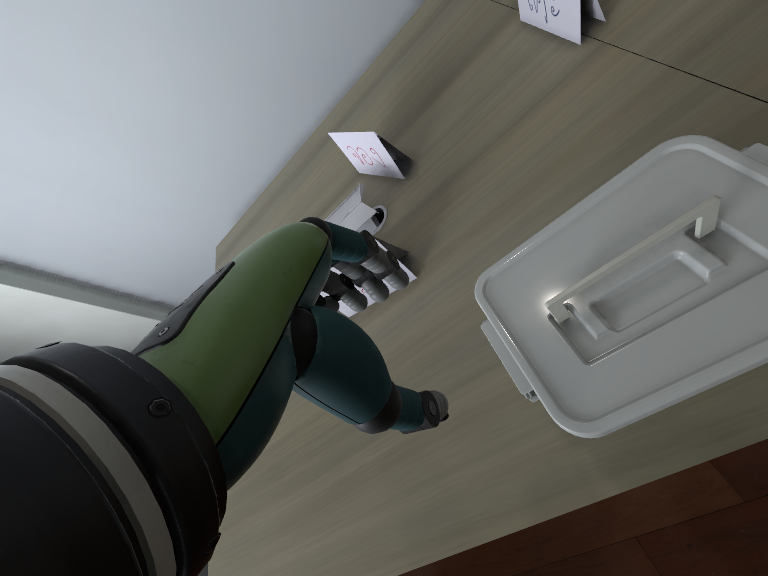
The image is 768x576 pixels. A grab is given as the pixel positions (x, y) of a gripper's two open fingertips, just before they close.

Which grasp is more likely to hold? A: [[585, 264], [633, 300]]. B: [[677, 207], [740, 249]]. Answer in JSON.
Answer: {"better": "A", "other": "off_balance"}

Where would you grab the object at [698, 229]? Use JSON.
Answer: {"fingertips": [[615, 249], [651, 284]]}

